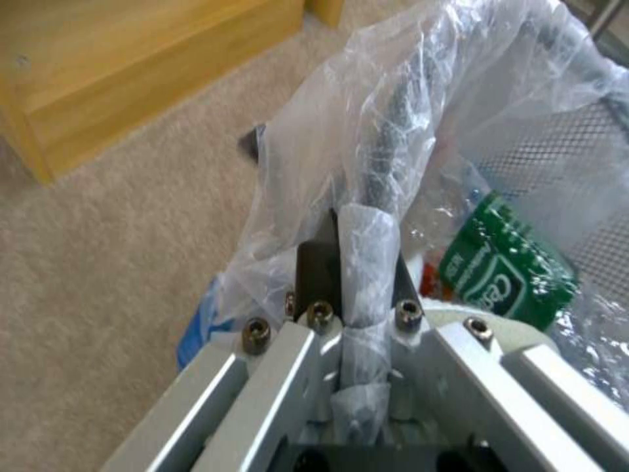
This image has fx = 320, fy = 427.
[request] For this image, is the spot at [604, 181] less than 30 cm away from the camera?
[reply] Yes
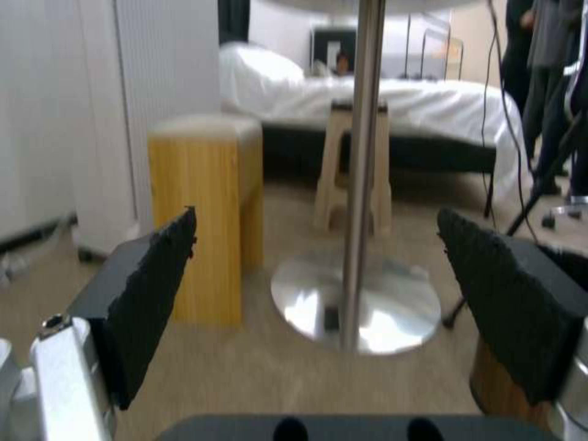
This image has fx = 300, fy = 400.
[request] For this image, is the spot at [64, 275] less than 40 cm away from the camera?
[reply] No
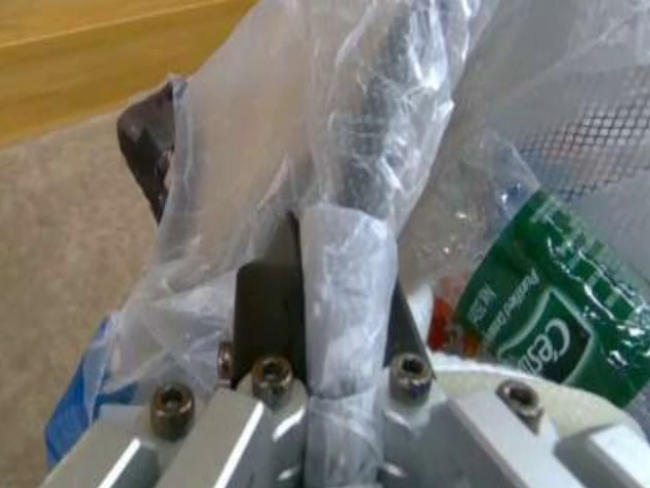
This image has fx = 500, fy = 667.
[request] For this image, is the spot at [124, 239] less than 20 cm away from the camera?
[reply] No
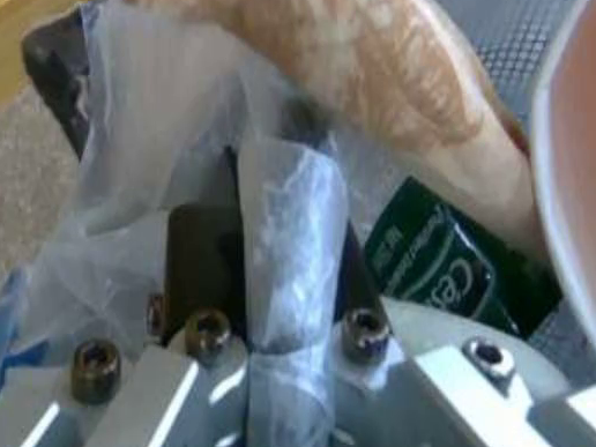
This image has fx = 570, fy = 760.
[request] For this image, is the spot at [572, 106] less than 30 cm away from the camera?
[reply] Yes
